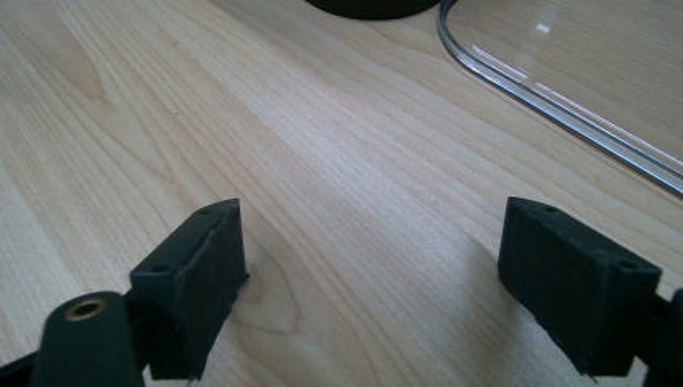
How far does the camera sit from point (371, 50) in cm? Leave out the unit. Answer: 15.1
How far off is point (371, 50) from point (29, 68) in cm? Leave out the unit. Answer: 14.4
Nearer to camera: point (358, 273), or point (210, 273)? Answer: point (210, 273)
